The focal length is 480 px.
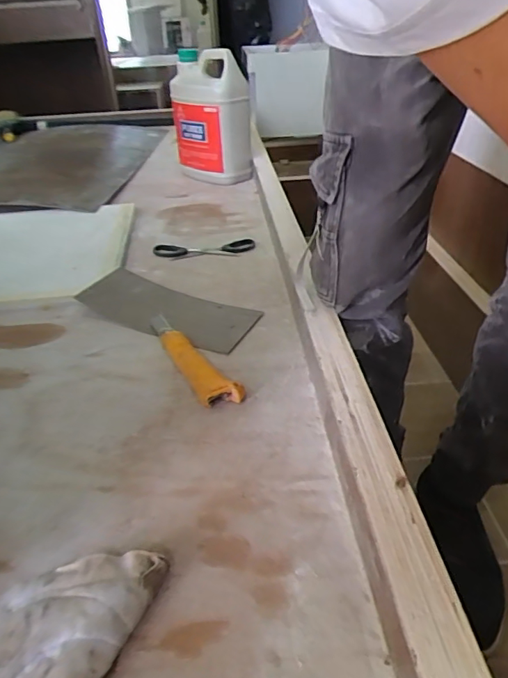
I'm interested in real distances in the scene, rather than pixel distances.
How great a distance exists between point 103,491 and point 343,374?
0.22 m

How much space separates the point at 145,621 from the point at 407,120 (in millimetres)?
422

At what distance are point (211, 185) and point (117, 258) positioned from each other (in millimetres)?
431

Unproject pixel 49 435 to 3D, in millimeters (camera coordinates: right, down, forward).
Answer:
(-187, 88, 442)

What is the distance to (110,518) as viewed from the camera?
0.37 m

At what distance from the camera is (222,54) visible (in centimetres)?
95.2

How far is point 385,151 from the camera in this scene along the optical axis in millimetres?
418

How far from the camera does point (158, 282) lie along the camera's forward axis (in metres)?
0.69

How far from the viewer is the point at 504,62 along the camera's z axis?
0.17m

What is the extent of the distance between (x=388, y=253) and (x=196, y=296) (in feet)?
0.95

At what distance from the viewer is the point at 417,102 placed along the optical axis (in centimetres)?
39.7

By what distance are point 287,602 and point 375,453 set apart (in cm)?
11.7

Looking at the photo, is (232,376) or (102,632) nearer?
(102,632)

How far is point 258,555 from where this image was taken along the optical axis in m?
0.34

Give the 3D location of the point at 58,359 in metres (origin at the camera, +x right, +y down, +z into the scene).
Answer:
(-0.214, 0.022, 0.528)

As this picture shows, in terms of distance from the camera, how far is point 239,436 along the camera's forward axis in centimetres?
43.3

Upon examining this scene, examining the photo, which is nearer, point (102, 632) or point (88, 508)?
point (102, 632)

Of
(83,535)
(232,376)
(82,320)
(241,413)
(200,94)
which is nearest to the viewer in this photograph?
(83,535)

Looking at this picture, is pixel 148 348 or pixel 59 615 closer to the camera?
pixel 59 615

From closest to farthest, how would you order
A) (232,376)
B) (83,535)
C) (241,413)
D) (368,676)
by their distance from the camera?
(368,676) < (83,535) < (241,413) < (232,376)

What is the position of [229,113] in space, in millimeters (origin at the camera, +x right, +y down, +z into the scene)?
(-50, -468, 1001)

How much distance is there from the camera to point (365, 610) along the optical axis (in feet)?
0.99

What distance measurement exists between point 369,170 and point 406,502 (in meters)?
0.28
